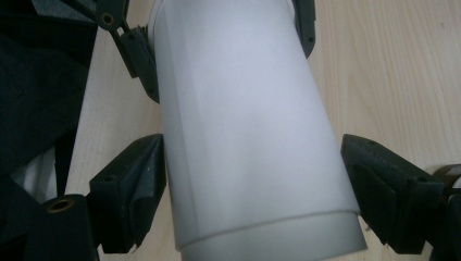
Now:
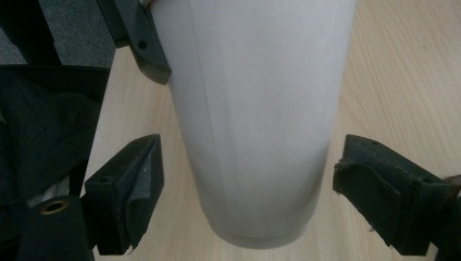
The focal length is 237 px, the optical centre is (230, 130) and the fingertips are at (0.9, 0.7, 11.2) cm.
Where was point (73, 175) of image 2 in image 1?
[58, 145]
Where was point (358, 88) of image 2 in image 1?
[369, 68]
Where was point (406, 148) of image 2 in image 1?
[409, 135]
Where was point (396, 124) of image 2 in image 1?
[403, 109]
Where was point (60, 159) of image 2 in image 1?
[42, 127]
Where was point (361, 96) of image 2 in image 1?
[372, 77]
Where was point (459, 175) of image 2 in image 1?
[456, 165]
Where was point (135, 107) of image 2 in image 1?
[127, 78]
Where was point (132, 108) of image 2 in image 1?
[123, 79]
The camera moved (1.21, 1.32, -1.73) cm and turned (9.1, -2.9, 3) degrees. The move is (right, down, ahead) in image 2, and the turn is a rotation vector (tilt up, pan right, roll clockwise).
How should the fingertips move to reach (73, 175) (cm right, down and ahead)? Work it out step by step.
Match in image 1: (58, 145)
Lens distortion: small
Without the rotation = (58, 145) rotated by (-9.1, 2.9, -3) degrees = (74, 191)
Parallax in y = 191 − 175 = 16 px
Pixels from centre = 191 − 130 = 61 px
Depth = (focal length × move down − pixels from centre × move ahead) / parallax = (237 × 1.32 − 61 × (-1.73)) / 16 = (312.84 − (-105.53)) / 16 = 418.37 / 16 = 26.1 cm
Right of the camera = (x − centre x) × depth / focal length = (73 − 230) × 26.1 / 237 = -17.3 cm
Down from the camera = (y − centre y) × depth / focal length = (175 − 130) × 26.1 / 237 = 5.0 cm
Offset = (right, down, depth) − fingertips = (-17.3, 5.0, 26.1) − (0.9, 0.7, 11.2) = (-18.2, 4.3, 14.9) cm
Is that point where the fingertips would close? no
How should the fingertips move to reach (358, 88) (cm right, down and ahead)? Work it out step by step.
Match in image 1: (369, 68)
Lens distortion: small
Without the rotation = (369, 68) rotated by (-9.1, 2.9, -3) degrees = (378, 98)
Parallax in x = 378 − 358 = 20 px
Pixels from centre = 378 − 230 = 148 px
Depth = (focal length × move right − pixels from centre × move ahead) / parallax = (237 × 1.21 − 148 × (-1.73)) / 20 = (286.77 − (-256.04)) / 20 = 542.81 / 20 = 27.1 cm
Right of the camera ≈ 14.8 cm
Down from the camera ≈ -4.8 cm
Offset = (right, down, depth) − fingertips = (14.8, -4.8, 27.1) − (0.9, 0.7, 11.2) = (13.9, -5.5, 15.9) cm
Is that point where the fingertips would close? no
